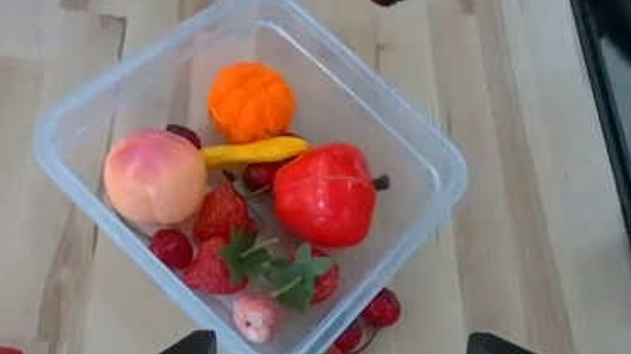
Question: Please work out how wide the large red fruit at pixel (325, 191) is.
Answer: 2.2 in

Question: How far does the large red fruit at pixel (325, 191) lie from the point of view of this shot?
Answer: 11.7 in

